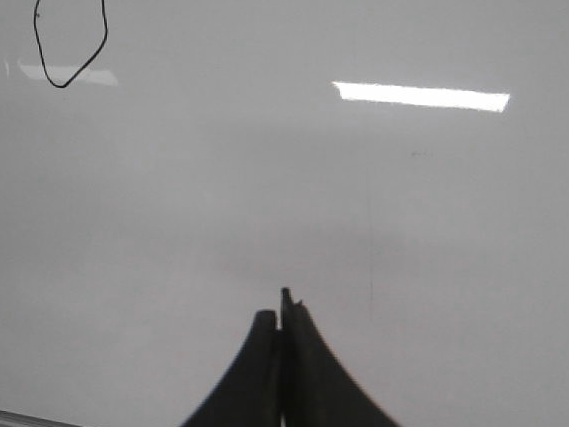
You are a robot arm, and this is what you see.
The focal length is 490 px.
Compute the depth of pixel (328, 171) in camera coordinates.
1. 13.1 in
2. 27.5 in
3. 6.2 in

1.

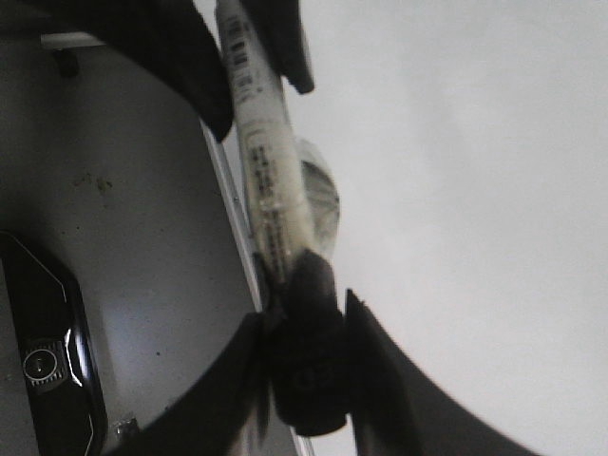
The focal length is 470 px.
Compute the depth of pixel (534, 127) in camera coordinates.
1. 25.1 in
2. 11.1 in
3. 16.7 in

2.

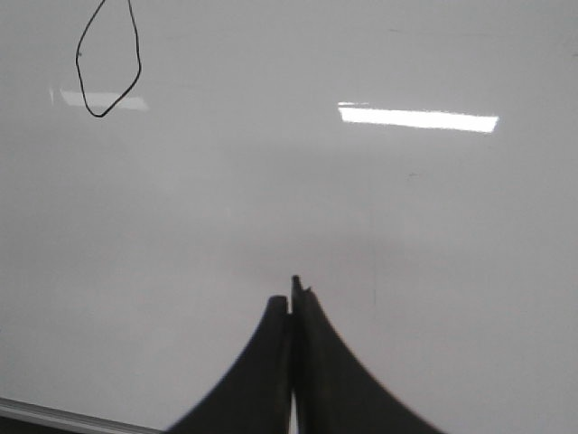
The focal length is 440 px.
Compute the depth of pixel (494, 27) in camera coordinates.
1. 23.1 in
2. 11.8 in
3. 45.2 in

2.

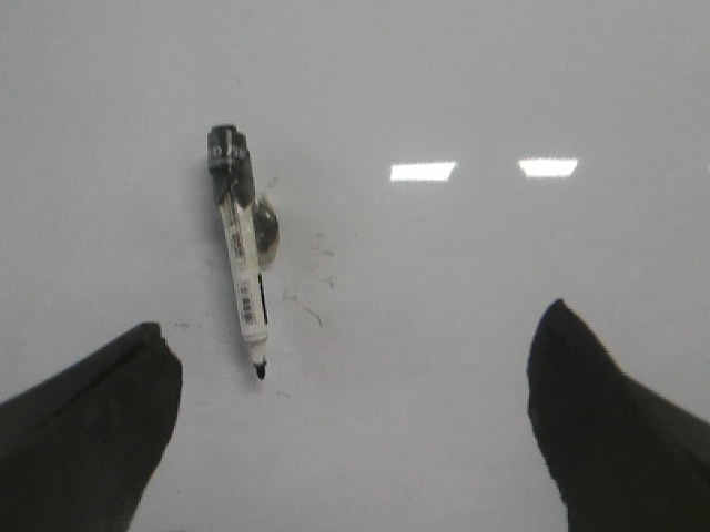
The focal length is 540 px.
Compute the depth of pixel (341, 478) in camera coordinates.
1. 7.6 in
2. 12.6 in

2.

